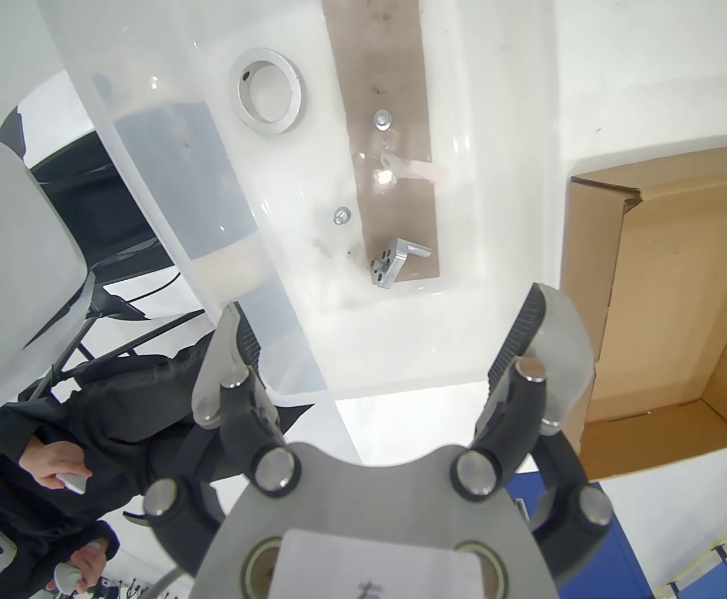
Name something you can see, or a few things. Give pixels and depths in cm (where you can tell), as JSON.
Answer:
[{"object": "small machined bracket", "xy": [395, 262], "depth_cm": 21.9}, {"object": "clear plastic bin", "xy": [238, 187]}, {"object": "brown strip", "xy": [392, 142], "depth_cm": 19.8}, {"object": "metal ring", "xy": [268, 91]}]

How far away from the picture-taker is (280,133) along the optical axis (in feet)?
0.611

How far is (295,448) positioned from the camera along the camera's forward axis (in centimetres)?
6.3

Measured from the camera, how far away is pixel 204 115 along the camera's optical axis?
18.7 centimetres

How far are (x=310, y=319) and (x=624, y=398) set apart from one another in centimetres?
37.9

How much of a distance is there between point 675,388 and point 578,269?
25.4 centimetres

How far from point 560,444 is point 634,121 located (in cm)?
23.6

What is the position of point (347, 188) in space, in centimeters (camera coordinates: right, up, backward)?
(-2.1, 7.9, -21.4)

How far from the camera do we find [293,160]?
204mm

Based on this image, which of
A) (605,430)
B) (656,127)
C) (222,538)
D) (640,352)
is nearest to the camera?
(222,538)

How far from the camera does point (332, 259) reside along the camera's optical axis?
24.5 cm

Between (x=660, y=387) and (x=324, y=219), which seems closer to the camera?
(x=324, y=219)

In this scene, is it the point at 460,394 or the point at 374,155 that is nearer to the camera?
the point at 374,155

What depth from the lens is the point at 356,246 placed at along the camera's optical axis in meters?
0.238

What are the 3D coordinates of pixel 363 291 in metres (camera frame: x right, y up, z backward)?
(-0.009, -0.004, -0.261)

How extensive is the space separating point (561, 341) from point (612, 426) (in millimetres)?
370

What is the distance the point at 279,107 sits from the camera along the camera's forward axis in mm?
187

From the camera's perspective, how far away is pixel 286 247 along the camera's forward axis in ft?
0.785
